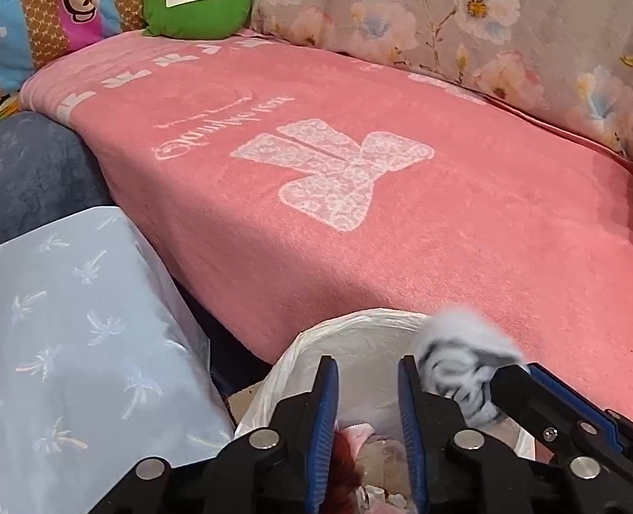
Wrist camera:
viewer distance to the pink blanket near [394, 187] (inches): 19.1
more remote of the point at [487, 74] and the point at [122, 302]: point at [487, 74]
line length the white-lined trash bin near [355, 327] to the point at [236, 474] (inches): 11.7
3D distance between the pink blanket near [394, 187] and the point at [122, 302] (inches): 14.0
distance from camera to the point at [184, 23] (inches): 37.0
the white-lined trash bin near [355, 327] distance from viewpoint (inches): 14.0
